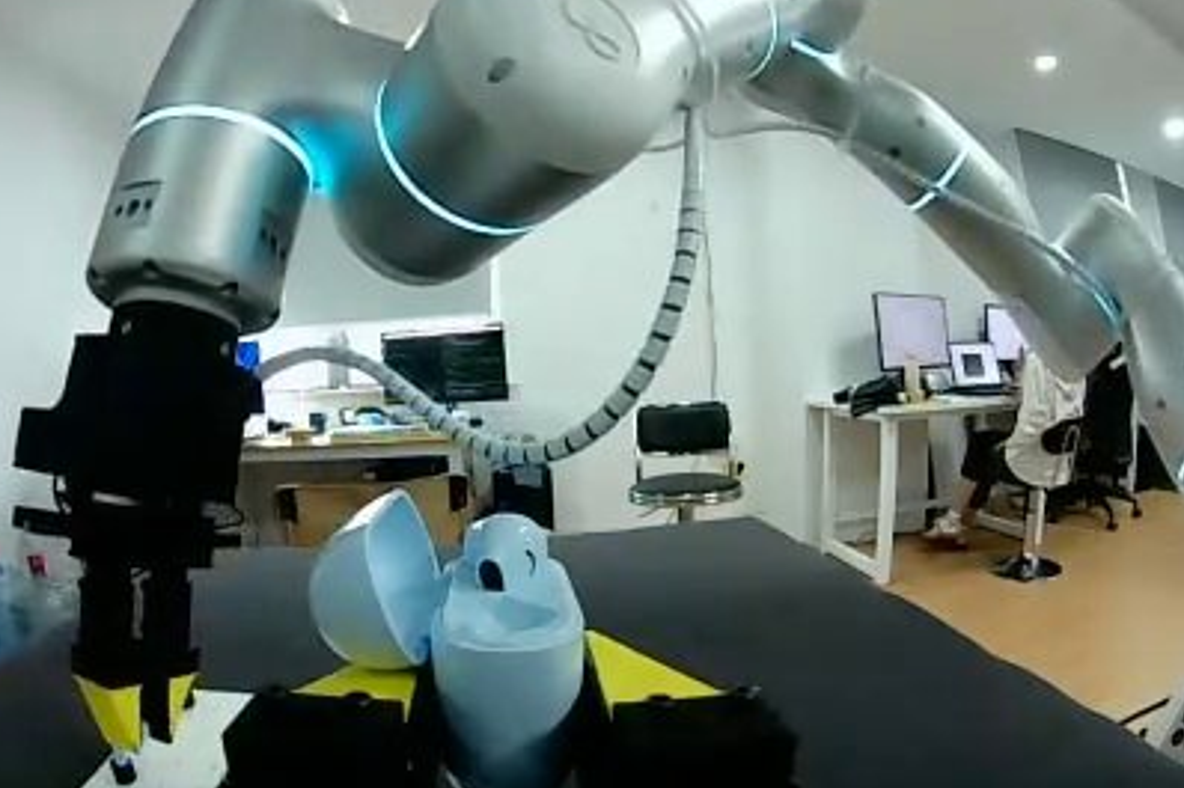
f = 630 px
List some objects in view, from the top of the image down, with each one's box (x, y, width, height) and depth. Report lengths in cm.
- computer monitor: [872, 291, 77, 81]; 229.4 cm
- computer monitor: [982, 303, 44, 60]; 245.6 cm
- computer monitor: [381, 324, 128, 80]; 270.8 cm
- laptop: [949, 342, 62, 56]; 219.3 cm
- white desk: [809, 395, 208, 191]; 247.7 cm
- black office chair: [628, 401, 116, 122]; 202.0 cm
- cardboard box: [277, 476, 193, 71]; 146.6 cm

